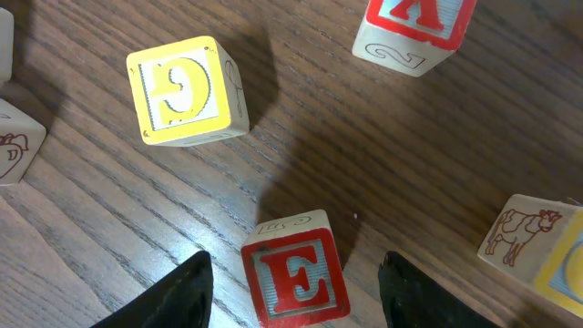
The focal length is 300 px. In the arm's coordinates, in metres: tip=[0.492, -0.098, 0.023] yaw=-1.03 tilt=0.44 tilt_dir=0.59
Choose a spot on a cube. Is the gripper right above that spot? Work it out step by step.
Cube: pixel (288, 251)
Going straight down, the gripper lands at: (290, 269)
Offset right in the picture ≈ -0.001 m
Offset up in the picture ≈ 0.006 m
Picture right, in the arm's axes = (cos(yaw), sin(yaw)) = (cos(-1.03), sin(-1.03)) = (0.515, -0.857)
Picture up, in the arm's axes = (-sin(yaw), cos(yaw)) = (0.857, 0.515)
Move = offset right × picture right + offset up × picture up = -0.001 × (0.515, -0.857) + 0.006 × (0.857, 0.515) = (0.005, 0.004) m
New position = tip + move = (0.492, -0.098) + (0.005, 0.004) = (0.497, -0.094) m
Length of the move = √(0.005² + 0.004²) = 0.006 m
Lined up (within 0.02 m)? 0.006 < 0.02, so yes
